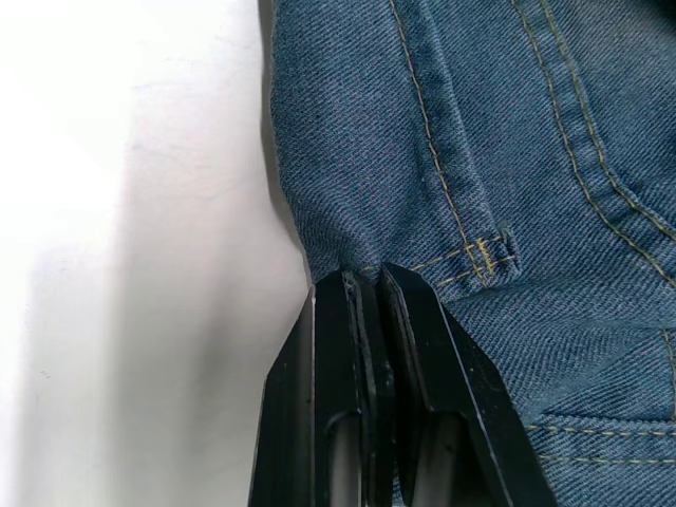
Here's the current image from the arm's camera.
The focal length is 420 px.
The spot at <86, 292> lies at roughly 4 inches from the camera.
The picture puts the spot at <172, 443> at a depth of 4 inches.
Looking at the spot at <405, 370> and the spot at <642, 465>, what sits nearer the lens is the spot at <405, 370>.
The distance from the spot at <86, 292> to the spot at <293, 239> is 2 inches.
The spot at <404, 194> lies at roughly 4 inches from the camera.
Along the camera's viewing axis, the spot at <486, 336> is 4 inches out.
